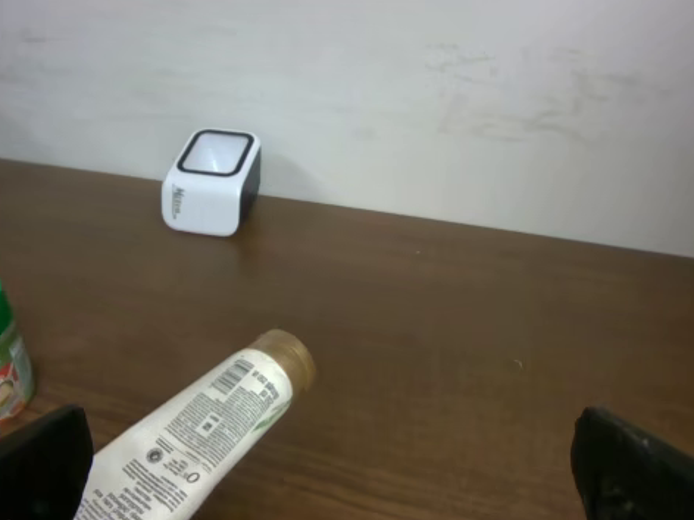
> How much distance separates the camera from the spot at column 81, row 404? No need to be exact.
31cm.
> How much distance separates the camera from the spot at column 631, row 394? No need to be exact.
37cm.
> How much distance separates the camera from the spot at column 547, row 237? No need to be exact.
61cm.
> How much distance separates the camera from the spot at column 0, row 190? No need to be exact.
60cm.
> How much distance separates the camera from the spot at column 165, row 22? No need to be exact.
57cm.
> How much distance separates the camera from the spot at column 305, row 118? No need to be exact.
60cm.
